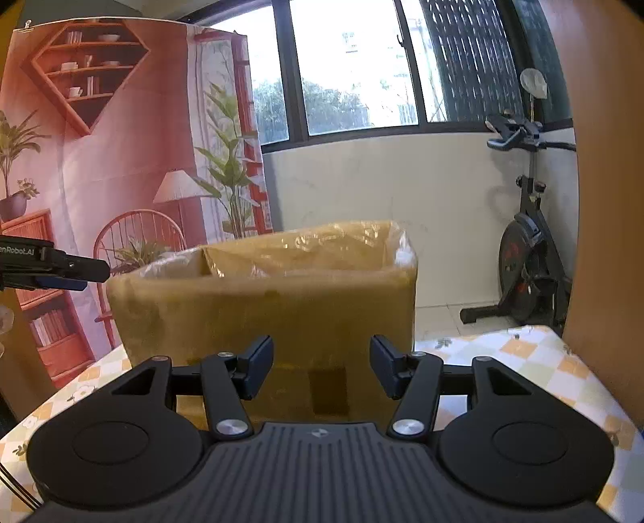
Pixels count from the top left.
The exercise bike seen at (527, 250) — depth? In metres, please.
It's 1.074 metres away.
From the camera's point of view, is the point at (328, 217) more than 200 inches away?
Nope
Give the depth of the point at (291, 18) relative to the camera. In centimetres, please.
It's about 148.3 centimetres away.
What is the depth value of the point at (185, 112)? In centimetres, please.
Roughly 108.9 centimetres from the viewpoint.
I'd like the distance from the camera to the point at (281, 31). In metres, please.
The camera is 1.525 metres from the point at (281, 31).
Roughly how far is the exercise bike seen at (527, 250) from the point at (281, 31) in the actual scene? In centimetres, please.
About 192.3 centimetres apart.
